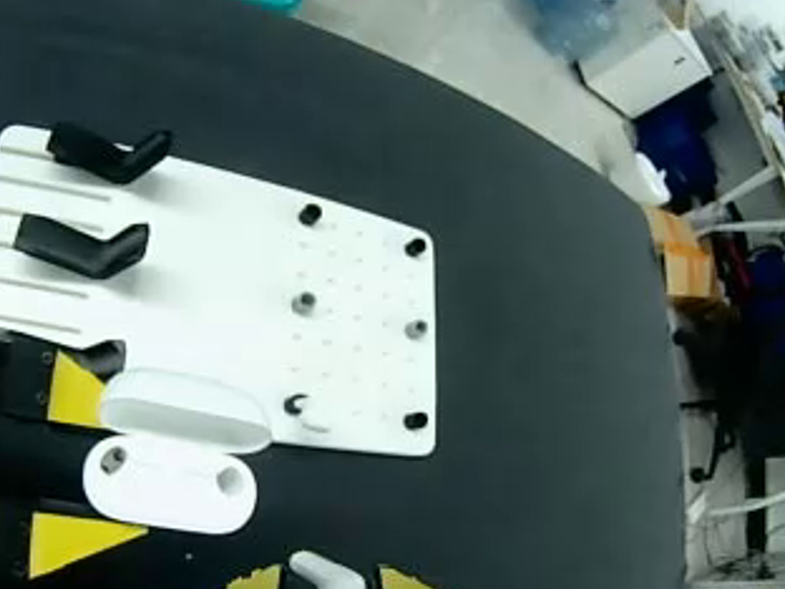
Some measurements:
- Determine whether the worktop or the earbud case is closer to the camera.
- the earbud case
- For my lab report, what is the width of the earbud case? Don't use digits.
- four centimetres
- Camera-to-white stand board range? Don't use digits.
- thirty-three centimetres
